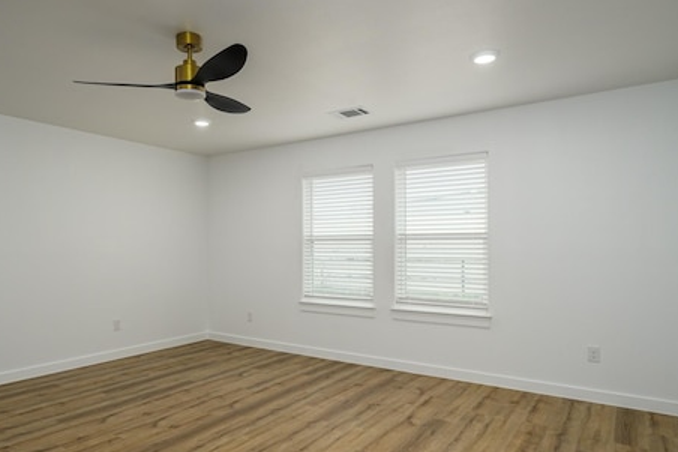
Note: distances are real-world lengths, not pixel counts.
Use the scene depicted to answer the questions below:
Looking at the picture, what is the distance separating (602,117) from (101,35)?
3841 mm

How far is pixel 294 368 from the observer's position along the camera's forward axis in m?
4.95

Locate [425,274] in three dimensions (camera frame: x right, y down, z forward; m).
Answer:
(0.87, 0.50, 4.93)

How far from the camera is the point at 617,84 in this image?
3.97m

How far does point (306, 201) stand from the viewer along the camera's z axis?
19.0 feet

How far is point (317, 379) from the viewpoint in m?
4.57

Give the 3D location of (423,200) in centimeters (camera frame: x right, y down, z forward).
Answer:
(86, -26, 498)

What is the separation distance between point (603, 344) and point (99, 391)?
4.35 m

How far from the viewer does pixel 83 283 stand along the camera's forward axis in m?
4.90

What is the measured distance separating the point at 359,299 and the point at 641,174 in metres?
2.84

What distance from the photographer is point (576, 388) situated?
161 inches

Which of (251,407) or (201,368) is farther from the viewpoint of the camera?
(201,368)

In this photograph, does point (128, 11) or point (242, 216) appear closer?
point (128, 11)

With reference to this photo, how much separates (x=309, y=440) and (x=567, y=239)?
2745 mm

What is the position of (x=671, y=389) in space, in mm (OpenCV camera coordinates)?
(2509, 1254, 3803)

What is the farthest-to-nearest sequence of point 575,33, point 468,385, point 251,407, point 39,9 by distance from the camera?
1. point 468,385
2. point 251,407
3. point 575,33
4. point 39,9

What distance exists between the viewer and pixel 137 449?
285cm

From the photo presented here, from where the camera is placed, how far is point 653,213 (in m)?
3.91

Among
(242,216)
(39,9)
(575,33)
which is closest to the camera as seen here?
(39,9)

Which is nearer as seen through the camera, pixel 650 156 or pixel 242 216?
pixel 650 156

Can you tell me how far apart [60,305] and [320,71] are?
364 cm

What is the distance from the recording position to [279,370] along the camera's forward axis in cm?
487

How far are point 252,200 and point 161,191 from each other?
118cm
